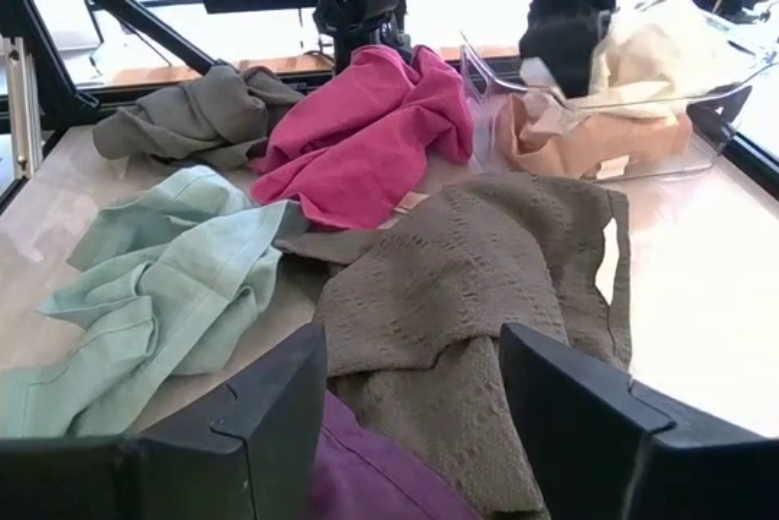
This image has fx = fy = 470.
Which vertical edge of the picture, left or right, is furthest from the grey towel at column 208, row 120?
Right
Sliding the grey towel at column 208, row 120 straight sideways out of the frame, which way is the shorter trip, left or right?
Left
